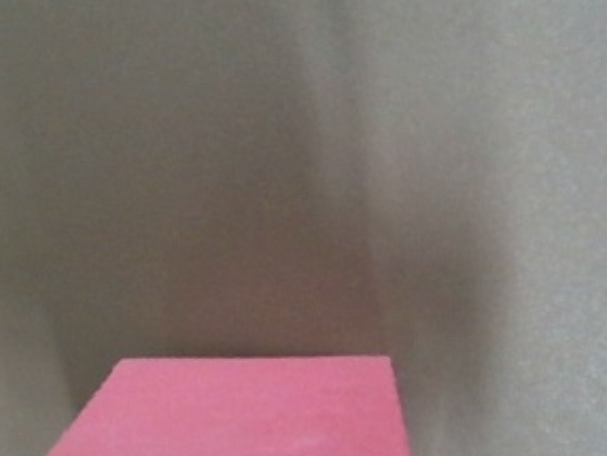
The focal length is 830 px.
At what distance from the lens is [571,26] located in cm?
15.9

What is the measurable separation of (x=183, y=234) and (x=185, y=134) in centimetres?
2.1

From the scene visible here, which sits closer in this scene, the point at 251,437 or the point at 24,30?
the point at 251,437

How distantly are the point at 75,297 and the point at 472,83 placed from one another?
3.85 inches

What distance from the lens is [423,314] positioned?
0.17m

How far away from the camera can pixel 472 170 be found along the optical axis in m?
0.17

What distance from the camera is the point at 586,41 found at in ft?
0.52

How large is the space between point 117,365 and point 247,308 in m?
0.03

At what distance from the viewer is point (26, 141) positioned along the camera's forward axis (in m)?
0.18

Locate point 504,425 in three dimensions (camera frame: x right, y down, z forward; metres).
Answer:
(0.042, 0.042, 0.172)

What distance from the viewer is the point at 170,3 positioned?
0.562ft

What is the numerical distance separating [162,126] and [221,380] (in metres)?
0.06

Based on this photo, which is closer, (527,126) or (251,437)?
(251,437)

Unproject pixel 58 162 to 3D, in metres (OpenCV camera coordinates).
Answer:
(-0.054, -0.014, 0.181)

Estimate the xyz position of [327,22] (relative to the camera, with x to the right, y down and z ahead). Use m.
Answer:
(0.005, -0.041, 0.167)

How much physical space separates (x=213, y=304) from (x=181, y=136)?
0.04 m

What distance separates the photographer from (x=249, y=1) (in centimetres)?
16.9

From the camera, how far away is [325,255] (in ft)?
0.57

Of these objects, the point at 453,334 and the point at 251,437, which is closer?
the point at 251,437

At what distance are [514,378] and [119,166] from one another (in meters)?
0.10

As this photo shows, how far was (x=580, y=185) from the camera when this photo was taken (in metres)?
0.16
